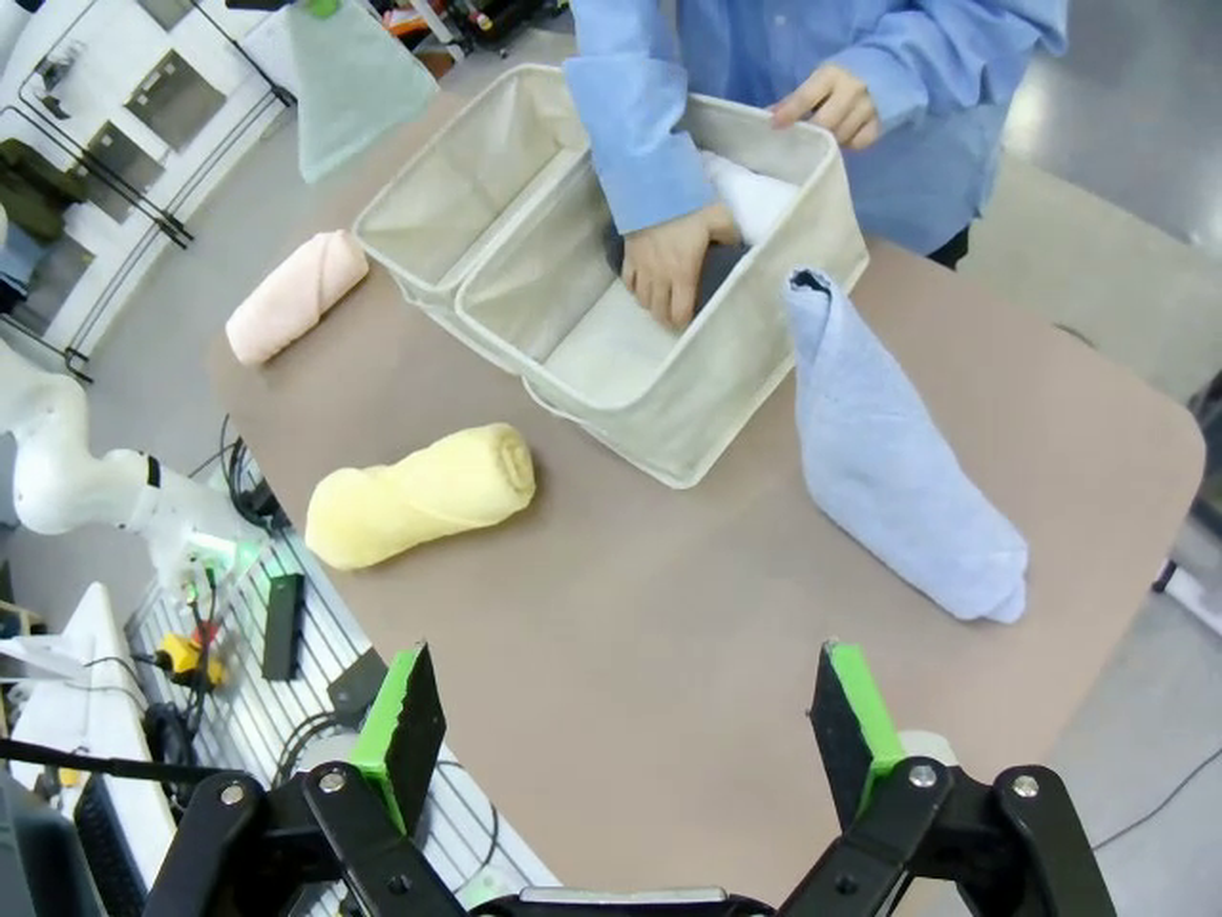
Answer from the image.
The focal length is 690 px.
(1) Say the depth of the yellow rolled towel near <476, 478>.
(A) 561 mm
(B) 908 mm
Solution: (A) 561 mm
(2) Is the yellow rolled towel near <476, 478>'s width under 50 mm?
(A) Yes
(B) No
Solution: (B) No
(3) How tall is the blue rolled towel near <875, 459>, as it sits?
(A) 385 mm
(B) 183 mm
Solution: (B) 183 mm
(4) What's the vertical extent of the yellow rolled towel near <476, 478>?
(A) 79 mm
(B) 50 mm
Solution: (A) 79 mm
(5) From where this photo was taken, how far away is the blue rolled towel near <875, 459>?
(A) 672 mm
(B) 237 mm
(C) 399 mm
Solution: (C) 399 mm
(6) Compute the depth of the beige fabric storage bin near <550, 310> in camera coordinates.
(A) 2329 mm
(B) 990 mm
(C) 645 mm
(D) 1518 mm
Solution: (C) 645 mm
